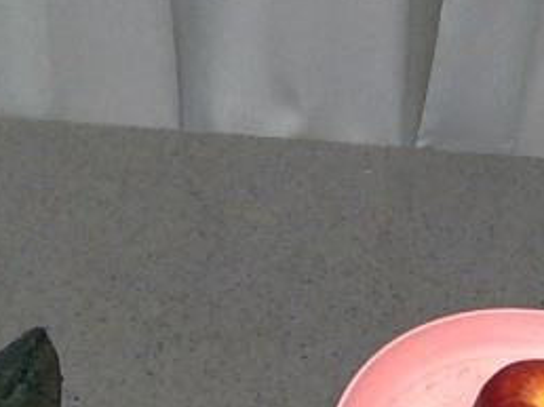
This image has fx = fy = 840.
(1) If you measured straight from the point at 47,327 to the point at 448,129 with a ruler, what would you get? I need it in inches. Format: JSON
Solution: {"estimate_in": 14.1}
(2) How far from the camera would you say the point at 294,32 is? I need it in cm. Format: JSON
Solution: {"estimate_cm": 66.7}
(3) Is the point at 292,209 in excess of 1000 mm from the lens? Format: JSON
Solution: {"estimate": false}
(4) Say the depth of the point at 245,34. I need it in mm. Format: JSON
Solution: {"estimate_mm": 677}
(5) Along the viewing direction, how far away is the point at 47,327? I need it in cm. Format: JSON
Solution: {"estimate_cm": 52.0}
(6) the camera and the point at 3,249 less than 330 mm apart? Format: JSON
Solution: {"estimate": false}
